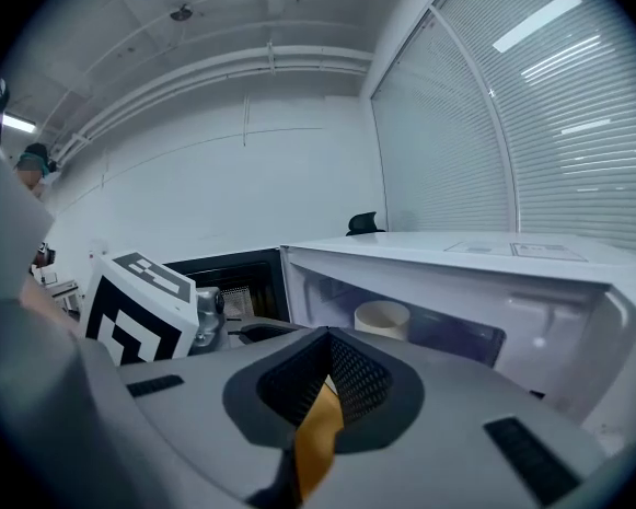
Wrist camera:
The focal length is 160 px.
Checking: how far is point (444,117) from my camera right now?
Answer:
2.0 ft
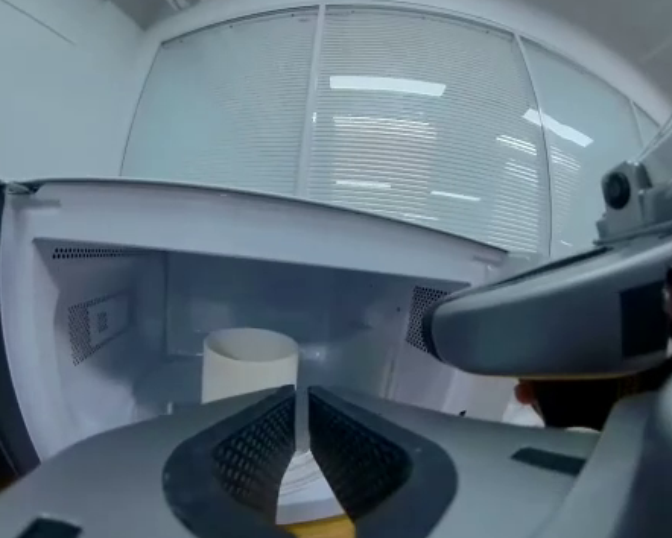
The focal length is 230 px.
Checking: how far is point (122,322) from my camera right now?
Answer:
0.7 ft
